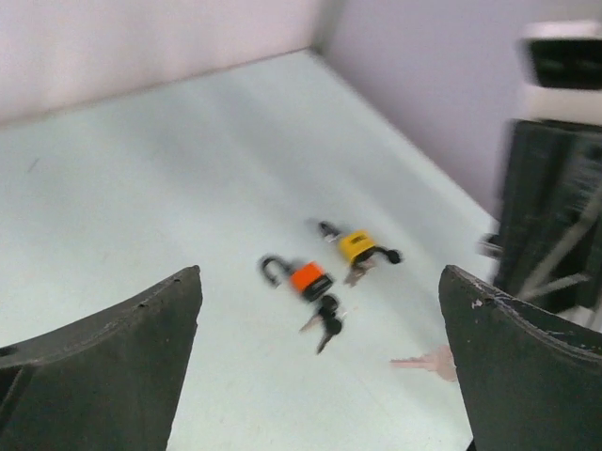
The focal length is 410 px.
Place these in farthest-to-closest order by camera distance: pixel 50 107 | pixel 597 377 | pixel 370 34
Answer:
1. pixel 370 34
2. pixel 50 107
3. pixel 597 377

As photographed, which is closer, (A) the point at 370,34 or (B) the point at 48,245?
(B) the point at 48,245

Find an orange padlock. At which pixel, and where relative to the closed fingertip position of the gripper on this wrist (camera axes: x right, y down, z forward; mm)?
(308, 278), offset (3, 50, 383)

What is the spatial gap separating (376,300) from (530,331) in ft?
1.62

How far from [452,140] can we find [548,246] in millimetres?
637

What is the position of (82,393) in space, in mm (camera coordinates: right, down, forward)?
(-41, 31, 78)

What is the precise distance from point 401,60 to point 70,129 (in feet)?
1.96

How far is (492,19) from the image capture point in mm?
644

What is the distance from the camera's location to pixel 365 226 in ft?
2.09

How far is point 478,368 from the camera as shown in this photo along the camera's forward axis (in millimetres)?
108

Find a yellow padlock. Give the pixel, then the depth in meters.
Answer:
(357,246), 0.577 meters

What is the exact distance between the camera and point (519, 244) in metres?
0.21

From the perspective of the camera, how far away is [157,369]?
0.364 ft

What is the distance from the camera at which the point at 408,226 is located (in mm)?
662

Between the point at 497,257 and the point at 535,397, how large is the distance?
0.14 meters

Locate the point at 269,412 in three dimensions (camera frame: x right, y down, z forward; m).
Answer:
(-0.034, 0.206, 0.445)

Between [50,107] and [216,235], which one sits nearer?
[216,235]

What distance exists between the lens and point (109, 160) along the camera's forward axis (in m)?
0.58

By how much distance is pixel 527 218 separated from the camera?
0.21 metres
